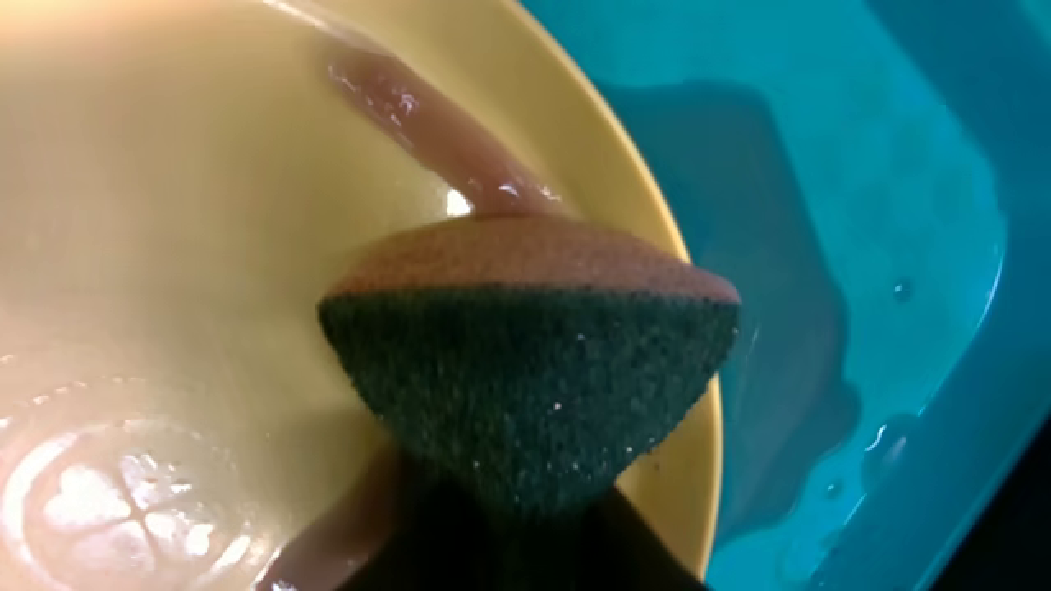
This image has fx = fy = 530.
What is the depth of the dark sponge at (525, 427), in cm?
7.0
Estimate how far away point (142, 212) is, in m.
0.077
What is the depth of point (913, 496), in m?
0.127
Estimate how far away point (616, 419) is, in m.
0.067
